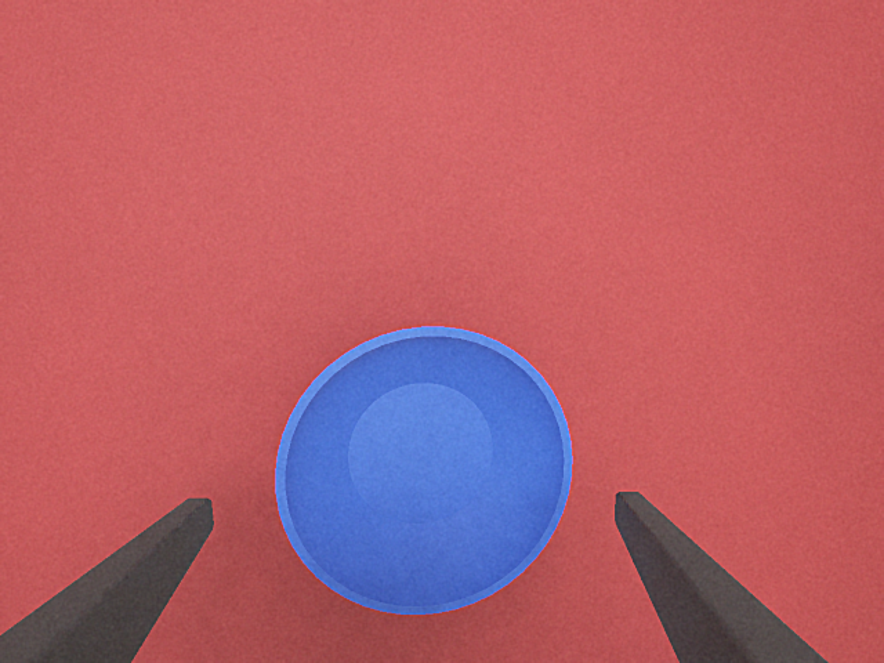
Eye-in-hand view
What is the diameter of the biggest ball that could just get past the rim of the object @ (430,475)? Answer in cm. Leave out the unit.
8.8
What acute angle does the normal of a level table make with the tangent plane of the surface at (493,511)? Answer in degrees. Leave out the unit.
51
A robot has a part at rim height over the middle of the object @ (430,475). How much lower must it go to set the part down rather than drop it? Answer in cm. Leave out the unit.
1.9
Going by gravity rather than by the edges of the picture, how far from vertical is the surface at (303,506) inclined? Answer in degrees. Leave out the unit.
39
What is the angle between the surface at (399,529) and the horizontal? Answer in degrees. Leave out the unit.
35
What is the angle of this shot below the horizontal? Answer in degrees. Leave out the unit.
77
